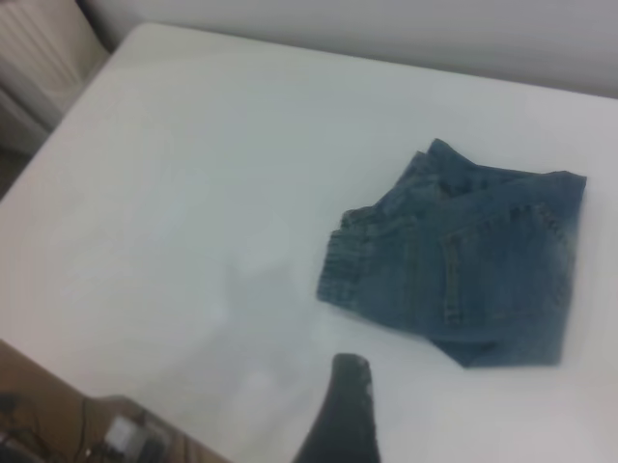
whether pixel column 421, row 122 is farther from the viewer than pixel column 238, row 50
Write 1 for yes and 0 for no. 0
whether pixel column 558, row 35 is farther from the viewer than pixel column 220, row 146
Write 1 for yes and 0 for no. 0
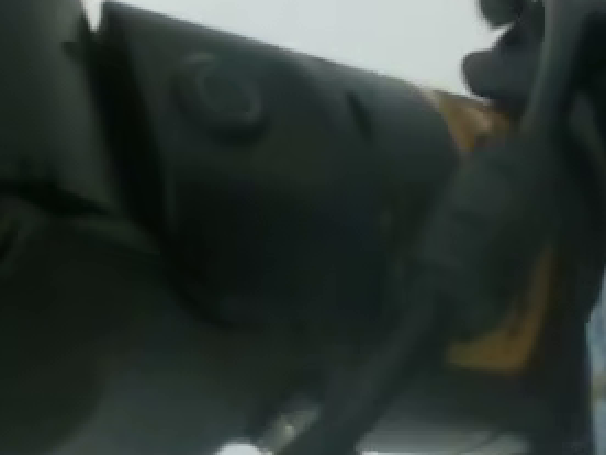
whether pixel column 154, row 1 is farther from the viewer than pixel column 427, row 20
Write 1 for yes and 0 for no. 1
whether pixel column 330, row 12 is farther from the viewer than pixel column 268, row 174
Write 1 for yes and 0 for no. 1
